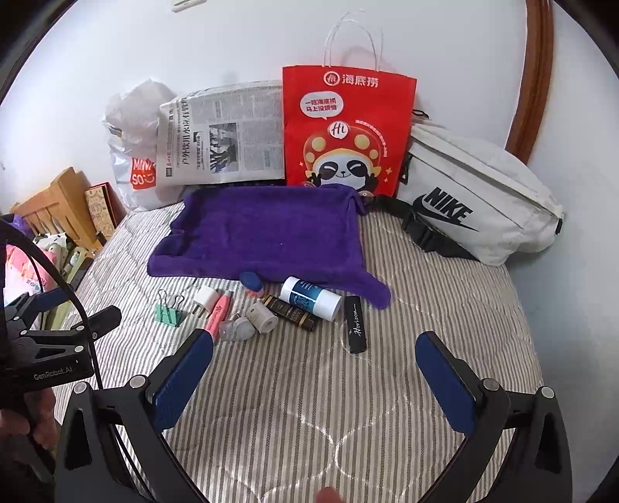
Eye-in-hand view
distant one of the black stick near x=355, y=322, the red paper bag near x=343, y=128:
the red paper bag
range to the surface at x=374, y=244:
40 cm
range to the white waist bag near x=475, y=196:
32 cm
